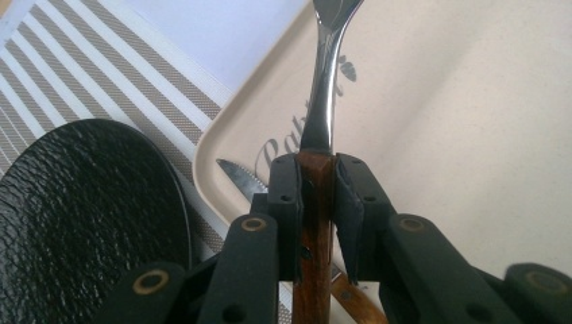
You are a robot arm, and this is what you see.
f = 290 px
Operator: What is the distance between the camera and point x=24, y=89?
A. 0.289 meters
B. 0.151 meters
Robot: A.
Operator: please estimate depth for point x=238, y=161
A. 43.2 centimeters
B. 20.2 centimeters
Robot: B.
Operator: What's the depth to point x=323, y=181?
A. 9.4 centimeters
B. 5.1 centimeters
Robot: A.
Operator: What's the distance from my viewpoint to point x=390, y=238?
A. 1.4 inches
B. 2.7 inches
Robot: B.
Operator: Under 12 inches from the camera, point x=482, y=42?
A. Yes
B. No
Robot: A.
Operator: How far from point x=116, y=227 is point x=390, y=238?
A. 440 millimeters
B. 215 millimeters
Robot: B.
